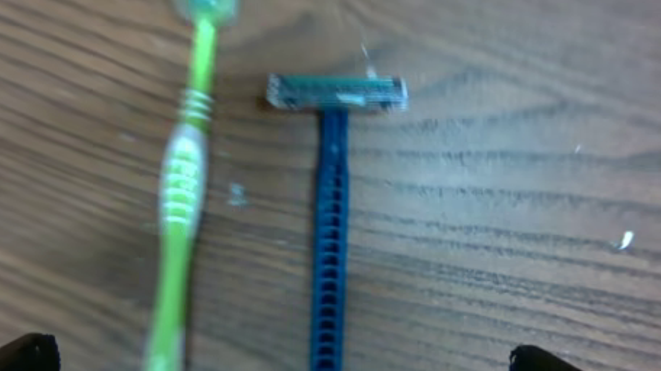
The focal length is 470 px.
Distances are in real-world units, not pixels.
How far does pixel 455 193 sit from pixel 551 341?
0.062m

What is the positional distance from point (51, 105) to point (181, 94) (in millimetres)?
50

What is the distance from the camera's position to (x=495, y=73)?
6.76 inches

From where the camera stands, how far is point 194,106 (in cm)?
16.1

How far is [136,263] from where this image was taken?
167 millimetres

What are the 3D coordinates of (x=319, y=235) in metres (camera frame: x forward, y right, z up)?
(0.164, -0.004, -0.017)

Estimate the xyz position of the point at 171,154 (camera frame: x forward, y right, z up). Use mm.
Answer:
(158, -55, 11)

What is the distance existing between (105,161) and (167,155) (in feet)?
0.078

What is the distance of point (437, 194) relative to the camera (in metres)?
0.171

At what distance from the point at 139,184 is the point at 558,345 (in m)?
0.160

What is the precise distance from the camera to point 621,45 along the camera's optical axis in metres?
0.174

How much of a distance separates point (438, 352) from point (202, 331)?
3.37 inches

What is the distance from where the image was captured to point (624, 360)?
174mm

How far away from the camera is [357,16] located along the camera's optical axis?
0.557 ft

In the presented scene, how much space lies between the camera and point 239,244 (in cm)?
16.8

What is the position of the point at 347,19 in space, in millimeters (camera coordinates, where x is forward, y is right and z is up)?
(170, 5, 59)

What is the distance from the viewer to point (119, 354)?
166 millimetres
